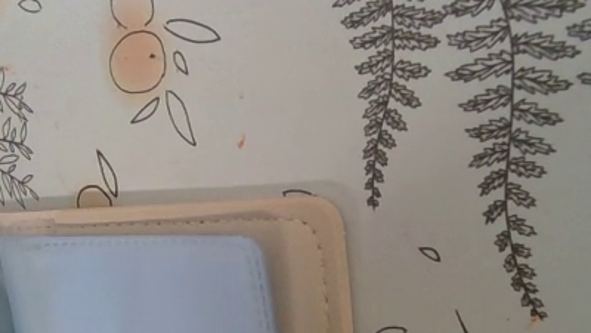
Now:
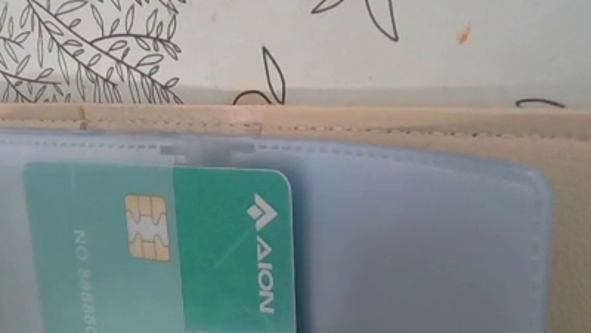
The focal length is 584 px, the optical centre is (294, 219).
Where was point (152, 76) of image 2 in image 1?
[11, 173]
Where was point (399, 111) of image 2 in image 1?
[202, 201]
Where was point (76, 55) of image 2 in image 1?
out of view
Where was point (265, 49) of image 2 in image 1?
[98, 151]
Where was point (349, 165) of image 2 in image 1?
[168, 245]
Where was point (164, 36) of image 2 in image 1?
[18, 139]
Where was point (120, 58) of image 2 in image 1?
out of view
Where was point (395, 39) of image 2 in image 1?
[193, 144]
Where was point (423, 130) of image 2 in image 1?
[221, 216]
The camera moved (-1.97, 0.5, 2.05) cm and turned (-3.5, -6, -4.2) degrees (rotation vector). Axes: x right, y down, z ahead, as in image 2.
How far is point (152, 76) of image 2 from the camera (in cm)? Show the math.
Same point in image 1: (11, 173)
Lens distortion: small
With the camera's turn undone = (11, 173) rotated by (3.5, 6, 4.2) degrees = (86, 122)
Parallax in x = 86 - 152 = -66 px
Pixels from centre = 86 - 294 = -208 px
Depth = (focal length * move right - pixels from centre * move ahead) / parallax = (584 * (-1.97) - (-208) * 2.05) / (-66) = (-1150.48 - (-426.4)) / (-66) = -724.08 / (-66) = 11.0 cm
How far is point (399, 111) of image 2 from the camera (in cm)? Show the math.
Same point in image 1: (202, 201)
Lens distortion: small
With the camera's turn undone = (202, 201) rotated by (3.5, 6, 4.2) degrees = (266, 161)
Parallax in x = 266 - 399 = -133 px
Pixels from centre = 266 - 294 = -28 px
Depth = (focal length * move right - pixels from centre * move ahead) / parallax = (584 * (-1.97) - (-28) * 2.05) / (-133) = (-1150.48 - (-57.4)) / (-133) = -1093.08 / (-133) = 8.2 cm
